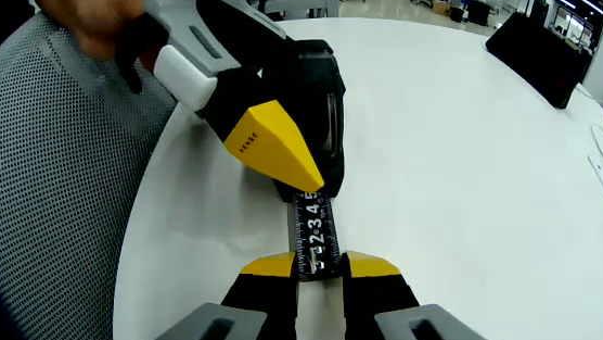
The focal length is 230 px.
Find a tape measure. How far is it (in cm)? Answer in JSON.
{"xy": [318, 252], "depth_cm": 11.0}
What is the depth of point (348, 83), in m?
0.249
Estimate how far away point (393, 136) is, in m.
0.190
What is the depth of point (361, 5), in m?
3.252
